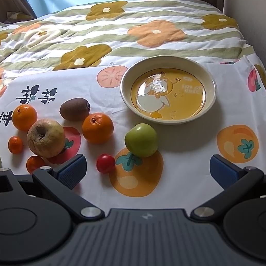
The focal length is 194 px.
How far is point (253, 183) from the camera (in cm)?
7.2
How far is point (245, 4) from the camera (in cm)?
103.0
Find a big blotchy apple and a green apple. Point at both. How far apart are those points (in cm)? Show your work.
Big blotchy apple: pixel (46, 138), depth: about 29.7 cm
Green apple: pixel (141, 139), depth: about 30.6 cm
Difference across the image: about 16.3 cm
Depth difference = 30.6 - 29.7 = 0.9 cm
Straight-line distance = sqrt(difference across the image^2 + depth difference^2) = sqrt(16.3^2 + 0.9^2) = 16.3 cm
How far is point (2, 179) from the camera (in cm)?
6.9
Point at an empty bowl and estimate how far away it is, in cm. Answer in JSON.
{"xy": [127, 96], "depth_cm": 39.5}
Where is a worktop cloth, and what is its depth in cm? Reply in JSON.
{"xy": [196, 138], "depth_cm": 35.1}
